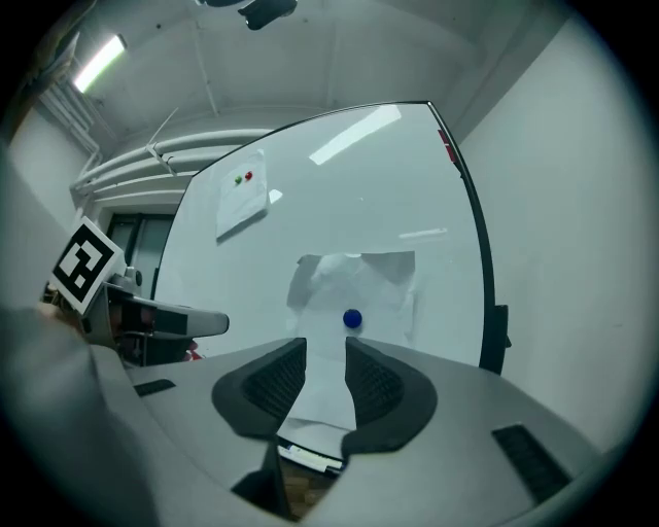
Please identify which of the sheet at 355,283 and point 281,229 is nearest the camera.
the sheet at 355,283
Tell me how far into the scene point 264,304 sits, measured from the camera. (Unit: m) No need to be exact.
0.29m
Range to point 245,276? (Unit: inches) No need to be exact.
13in
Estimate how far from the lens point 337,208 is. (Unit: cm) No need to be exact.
29cm
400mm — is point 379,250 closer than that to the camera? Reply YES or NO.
YES
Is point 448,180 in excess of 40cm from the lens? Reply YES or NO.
NO
